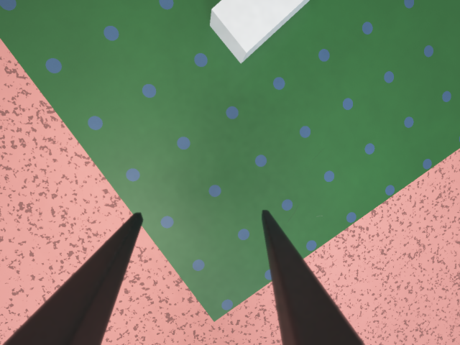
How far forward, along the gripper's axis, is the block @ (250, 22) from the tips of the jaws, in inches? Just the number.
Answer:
4.7
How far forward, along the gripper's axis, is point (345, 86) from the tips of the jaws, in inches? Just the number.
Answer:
5.1
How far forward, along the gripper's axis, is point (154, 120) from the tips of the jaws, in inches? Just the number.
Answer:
3.8
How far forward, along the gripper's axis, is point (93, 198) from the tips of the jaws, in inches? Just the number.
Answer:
2.5
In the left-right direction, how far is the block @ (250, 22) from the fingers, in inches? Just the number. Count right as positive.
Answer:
1.1
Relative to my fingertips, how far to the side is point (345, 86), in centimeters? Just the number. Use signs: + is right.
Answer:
11.3
